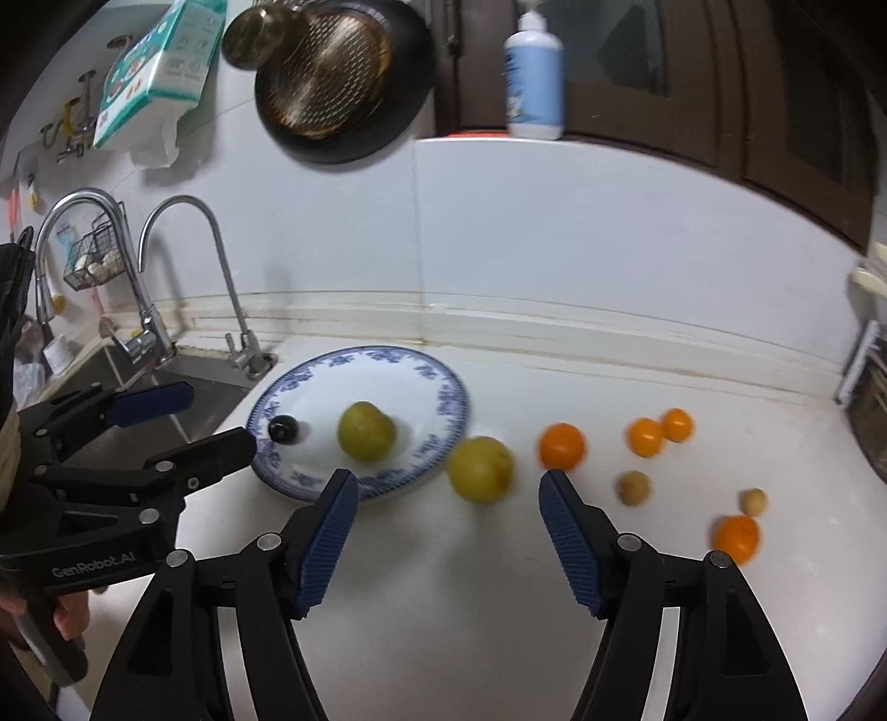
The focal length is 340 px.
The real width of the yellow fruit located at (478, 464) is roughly 5 cm.
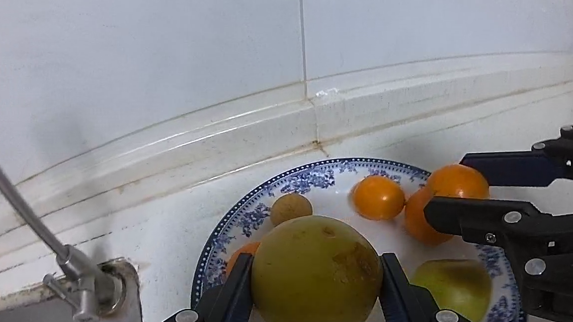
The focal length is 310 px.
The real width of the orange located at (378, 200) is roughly 4 cm.
